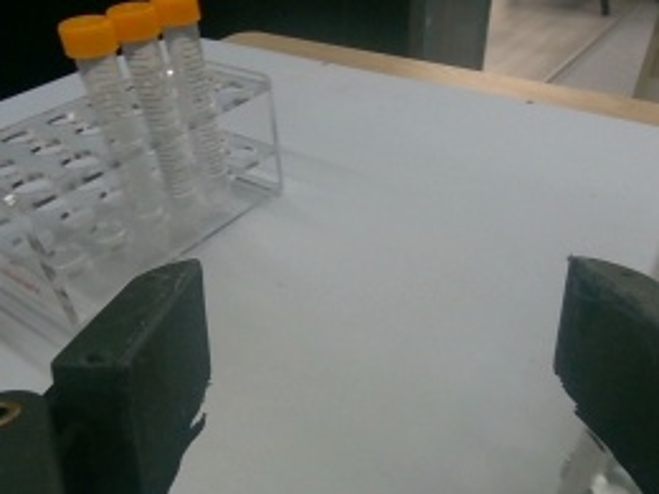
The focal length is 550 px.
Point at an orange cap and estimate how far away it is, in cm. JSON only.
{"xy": [89, 39], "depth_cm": 21.7}
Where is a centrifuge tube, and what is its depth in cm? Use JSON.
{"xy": [140, 41], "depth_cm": 23.8}
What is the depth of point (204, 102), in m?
0.280
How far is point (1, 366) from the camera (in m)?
0.249
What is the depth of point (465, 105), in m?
0.440
